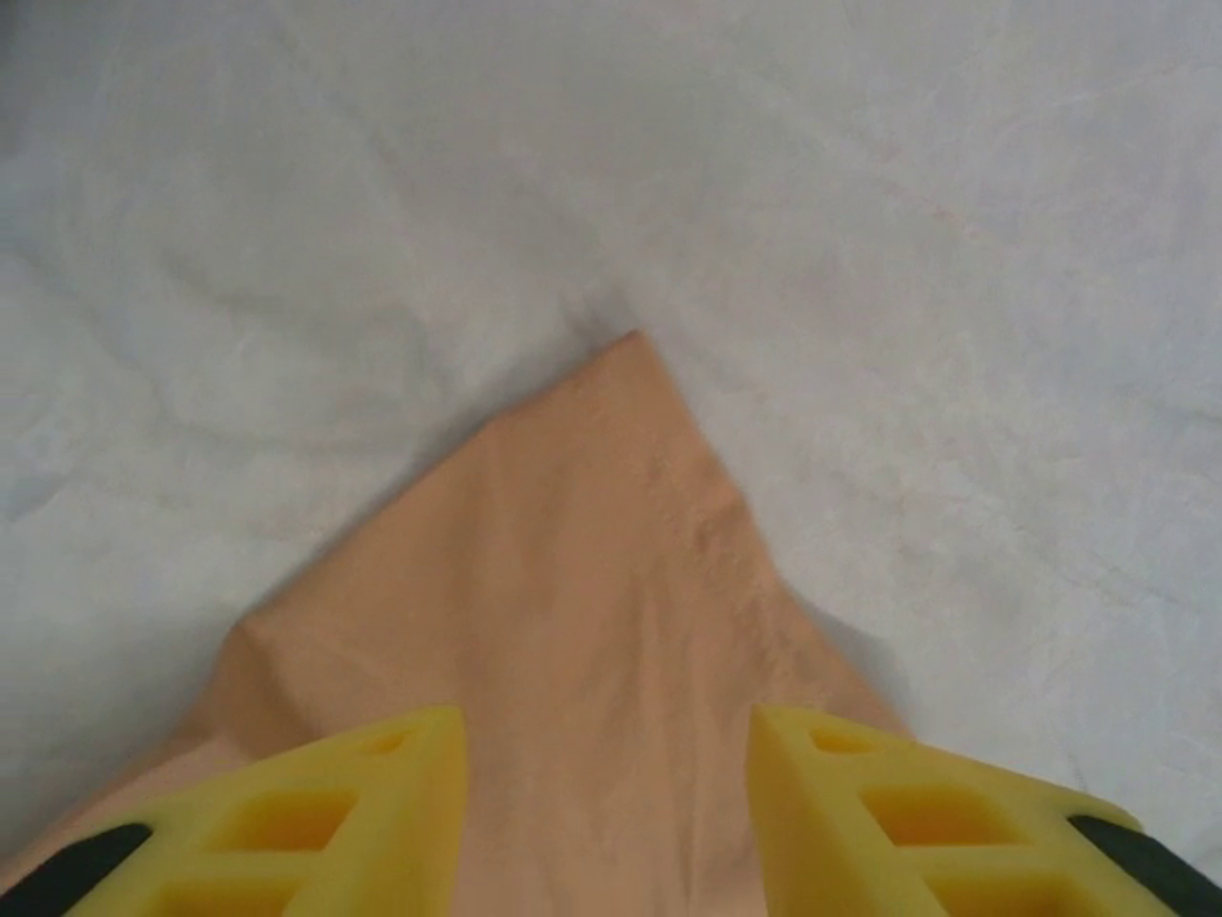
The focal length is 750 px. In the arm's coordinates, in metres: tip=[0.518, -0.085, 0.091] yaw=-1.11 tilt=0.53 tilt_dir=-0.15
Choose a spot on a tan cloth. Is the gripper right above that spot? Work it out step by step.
Tan cloth: pixel (569, 583)
Going straight down, the gripper lands at: (501, 623)
Offset right in the picture ≈ 0.014 m
Offset up in the picture ≈ 0.008 m
Picture right, in the arm's axes = (cos(yaw), sin(yaw)) = (cos(-1.11), sin(-1.11)) = (0.445, -0.896)
Picture up, in the arm's axes = (-sin(yaw), cos(yaw)) = (0.896, 0.445)
Move = offset right × picture right + offset up × picture up = 0.014 × (0.445, -0.896) + 0.008 × (0.896, 0.445) = (0.013, -0.009) m
Target = tip + move = (0.518, -0.085) + (0.013, -0.009) = (0.531, -0.094) m
Distance to move = √(0.013² + (-0.009)²) = 0.016 m
Lined up (within 0.02 m)? 0.016 < 0.02, so yes
